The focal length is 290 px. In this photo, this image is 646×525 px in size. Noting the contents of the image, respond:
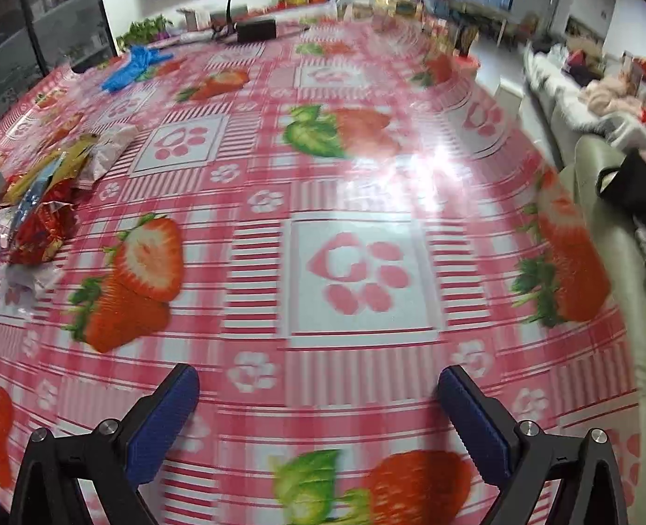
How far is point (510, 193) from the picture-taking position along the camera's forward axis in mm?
148

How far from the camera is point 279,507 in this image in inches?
3.00

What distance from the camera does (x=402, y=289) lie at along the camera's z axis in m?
0.127

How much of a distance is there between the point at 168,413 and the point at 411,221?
0.141 m

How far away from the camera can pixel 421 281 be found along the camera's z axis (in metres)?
0.129

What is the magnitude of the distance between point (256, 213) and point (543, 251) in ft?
0.522

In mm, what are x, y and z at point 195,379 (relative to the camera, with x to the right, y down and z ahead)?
(-50, 45, 98)

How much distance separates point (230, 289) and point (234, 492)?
88 mm

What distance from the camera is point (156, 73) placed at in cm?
30.1

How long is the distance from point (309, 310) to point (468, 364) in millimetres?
74

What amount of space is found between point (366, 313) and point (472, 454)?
0.239ft

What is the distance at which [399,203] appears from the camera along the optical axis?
0.509 ft

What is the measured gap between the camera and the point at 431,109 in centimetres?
21.4

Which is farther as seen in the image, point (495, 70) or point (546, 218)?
point (495, 70)

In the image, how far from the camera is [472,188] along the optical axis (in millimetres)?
161

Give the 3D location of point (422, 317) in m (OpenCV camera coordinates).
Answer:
(0.044, 0.024, 0.120)

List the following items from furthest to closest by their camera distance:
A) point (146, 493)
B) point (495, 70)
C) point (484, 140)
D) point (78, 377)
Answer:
point (495, 70) > point (484, 140) > point (78, 377) > point (146, 493)

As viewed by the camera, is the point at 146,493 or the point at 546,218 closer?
the point at 146,493

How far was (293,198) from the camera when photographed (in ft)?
0.512

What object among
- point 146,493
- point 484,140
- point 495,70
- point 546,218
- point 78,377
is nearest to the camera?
point 146,493

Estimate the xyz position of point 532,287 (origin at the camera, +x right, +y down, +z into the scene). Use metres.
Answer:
(0.110, 0.011, 0.121)

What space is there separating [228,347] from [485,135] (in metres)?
0.213

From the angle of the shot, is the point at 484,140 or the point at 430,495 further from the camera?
the point at 484,140
